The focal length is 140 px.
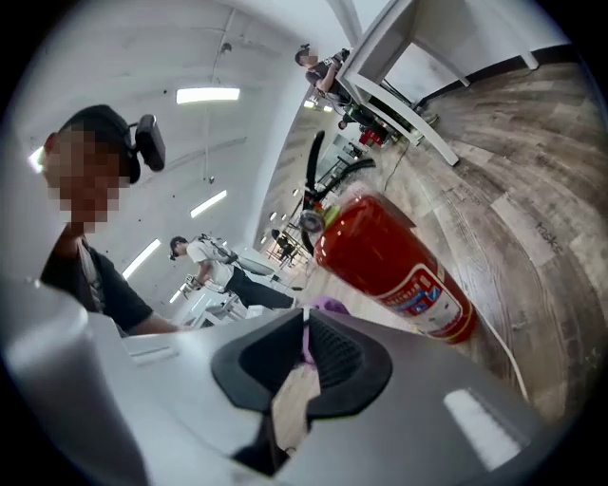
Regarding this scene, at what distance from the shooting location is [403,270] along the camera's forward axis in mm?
145

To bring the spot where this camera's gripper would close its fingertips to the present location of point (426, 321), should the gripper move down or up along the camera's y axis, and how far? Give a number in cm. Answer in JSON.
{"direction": "down", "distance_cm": 7.4}

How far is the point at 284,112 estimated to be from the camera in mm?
2656

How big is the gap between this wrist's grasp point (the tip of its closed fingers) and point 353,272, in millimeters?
83

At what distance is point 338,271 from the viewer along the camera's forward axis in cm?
16.9

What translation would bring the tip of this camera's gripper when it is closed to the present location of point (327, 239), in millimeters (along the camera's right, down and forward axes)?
(29, -52, 59)

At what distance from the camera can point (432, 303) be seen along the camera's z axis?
149 millimetres

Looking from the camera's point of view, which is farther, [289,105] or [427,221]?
[289,105]

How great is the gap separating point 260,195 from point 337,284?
4.48 meters

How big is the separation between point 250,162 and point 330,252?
15.617 ft

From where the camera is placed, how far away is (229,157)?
3.42m

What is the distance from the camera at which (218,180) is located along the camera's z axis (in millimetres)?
3745

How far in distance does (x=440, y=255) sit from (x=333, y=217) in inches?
18.44

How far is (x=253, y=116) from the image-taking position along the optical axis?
2903 millimetres

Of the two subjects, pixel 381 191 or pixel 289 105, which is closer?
pixel 381 191

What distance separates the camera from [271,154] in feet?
11.53

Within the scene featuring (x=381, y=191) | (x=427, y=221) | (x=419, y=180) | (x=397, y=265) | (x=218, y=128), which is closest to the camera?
(x=397, y=265)

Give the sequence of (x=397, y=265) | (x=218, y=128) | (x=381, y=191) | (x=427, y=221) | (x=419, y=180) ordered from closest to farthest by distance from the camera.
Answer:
(x=397, y=265) → (x=427, y=221) → (x=419, y=180) → (x=381, y=191) → (x=218, y=128)

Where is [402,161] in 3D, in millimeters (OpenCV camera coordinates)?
(961, -788, 1218)

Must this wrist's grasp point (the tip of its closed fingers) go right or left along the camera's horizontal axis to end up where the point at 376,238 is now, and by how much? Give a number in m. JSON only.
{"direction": "right", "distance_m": 0.081}

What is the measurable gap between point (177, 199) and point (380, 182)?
4.38 metres

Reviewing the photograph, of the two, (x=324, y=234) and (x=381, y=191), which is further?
(x=381, y=191)

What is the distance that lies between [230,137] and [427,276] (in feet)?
14.31

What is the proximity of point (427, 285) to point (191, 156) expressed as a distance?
3.89 metres

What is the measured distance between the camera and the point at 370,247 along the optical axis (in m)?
0.15

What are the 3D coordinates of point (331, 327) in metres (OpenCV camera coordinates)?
(0.014, 0.054, 0.079)

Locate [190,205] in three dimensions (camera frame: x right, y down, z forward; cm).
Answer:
(-338.6, -96.2, 342.2)
